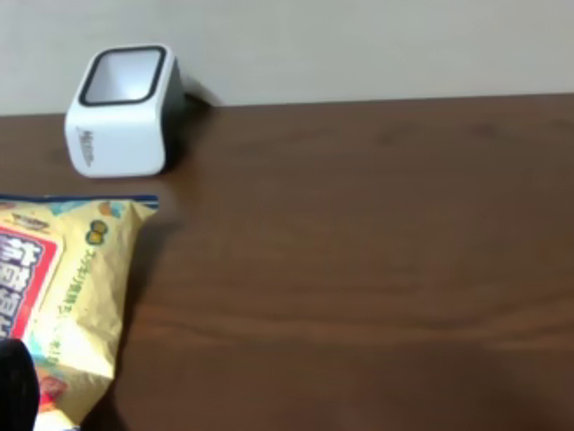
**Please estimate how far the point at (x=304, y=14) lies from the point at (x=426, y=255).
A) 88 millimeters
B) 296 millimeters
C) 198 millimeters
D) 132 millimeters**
B) 296 millimeters

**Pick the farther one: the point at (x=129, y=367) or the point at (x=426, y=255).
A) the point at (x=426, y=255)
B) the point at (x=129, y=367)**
A) the point at (x=426, y=255)

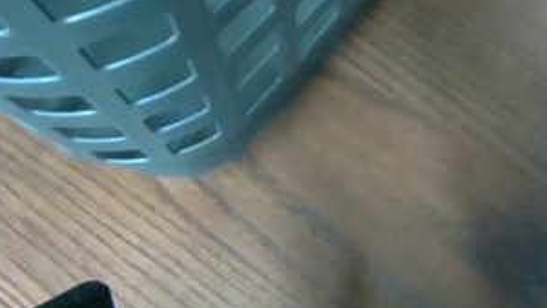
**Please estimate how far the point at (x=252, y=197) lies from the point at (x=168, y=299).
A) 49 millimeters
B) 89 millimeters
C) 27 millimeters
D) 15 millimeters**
A) 49 millimeters

